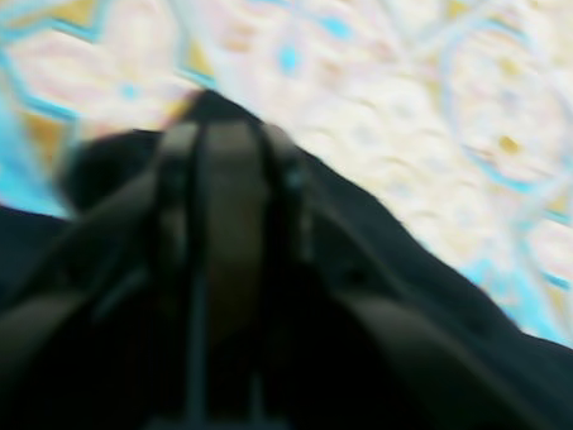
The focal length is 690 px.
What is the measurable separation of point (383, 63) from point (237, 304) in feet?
0.790

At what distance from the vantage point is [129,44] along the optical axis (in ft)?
0.841

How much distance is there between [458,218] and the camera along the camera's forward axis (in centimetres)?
32.1

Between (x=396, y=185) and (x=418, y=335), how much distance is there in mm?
232

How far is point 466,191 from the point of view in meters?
0.326

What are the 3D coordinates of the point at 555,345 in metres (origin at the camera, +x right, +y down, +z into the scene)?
(0.123, 0.061, 0.330)

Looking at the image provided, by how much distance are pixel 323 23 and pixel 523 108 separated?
0.120 m

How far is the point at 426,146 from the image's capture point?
1.052 ft

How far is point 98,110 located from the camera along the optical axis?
0.803 feet

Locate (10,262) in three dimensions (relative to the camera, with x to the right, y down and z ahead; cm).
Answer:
(-8.5, 1.5, 20.4)

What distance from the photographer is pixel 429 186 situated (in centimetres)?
31.7

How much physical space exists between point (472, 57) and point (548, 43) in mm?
60

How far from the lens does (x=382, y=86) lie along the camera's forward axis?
316 millimetres

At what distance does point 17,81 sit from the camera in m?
0.232

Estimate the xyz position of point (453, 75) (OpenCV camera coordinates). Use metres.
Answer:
(0.079, -0.067, 0.339)

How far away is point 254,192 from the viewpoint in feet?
0.334
